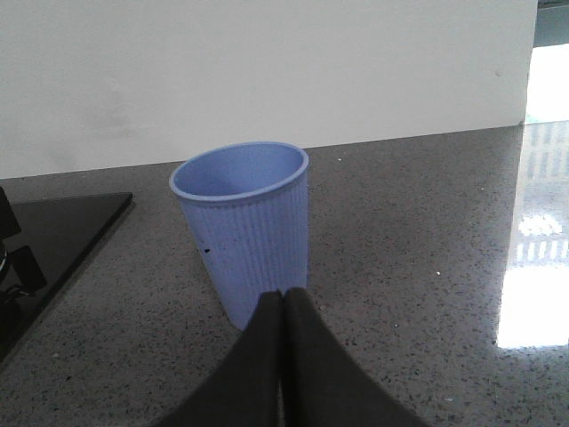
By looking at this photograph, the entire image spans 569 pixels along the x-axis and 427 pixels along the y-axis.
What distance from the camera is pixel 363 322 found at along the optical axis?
0.916 feet

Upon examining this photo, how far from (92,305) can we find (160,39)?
1.096ft

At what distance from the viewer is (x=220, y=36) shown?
20.58 inches

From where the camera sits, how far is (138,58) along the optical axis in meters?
0.534

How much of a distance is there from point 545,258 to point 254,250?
21.2 centimetres

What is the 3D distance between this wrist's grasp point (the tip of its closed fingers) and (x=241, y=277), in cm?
14.3

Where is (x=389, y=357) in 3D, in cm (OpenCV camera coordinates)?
(5.9, 8.8, 25.2)

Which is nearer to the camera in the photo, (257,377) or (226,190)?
(257,377)

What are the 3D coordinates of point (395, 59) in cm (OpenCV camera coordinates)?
(12.8, -17.3, 52.2)

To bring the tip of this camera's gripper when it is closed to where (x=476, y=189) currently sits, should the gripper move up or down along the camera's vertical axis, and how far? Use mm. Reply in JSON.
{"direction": "up", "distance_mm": 45}

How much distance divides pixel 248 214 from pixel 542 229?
9.58 inches

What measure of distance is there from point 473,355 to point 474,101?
0.370 meters

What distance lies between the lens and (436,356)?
24.8 cm

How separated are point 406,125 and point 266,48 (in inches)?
7.86

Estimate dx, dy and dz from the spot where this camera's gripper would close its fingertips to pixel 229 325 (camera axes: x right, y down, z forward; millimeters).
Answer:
(-40, 50, 177)

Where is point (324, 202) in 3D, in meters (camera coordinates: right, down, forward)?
(0.036, -0.002, 0.432)

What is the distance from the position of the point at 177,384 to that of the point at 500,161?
0.377 metres

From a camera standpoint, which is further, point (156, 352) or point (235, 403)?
point (156, 352)

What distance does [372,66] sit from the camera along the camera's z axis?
529 millimetres

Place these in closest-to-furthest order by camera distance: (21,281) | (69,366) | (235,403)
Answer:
(235,403)
(69,366)
(21,281)

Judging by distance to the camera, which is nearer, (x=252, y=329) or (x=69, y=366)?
(x=252, y=329)

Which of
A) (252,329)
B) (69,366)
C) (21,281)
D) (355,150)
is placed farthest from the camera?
(355,150)

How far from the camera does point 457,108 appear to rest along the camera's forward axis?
53.5 centimetres

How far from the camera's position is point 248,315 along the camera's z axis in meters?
0.274

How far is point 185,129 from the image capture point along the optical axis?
574 mm

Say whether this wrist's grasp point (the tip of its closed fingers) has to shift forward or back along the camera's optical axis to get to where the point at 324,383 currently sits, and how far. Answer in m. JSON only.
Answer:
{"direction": "back", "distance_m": 0.045}

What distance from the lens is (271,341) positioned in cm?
8.6
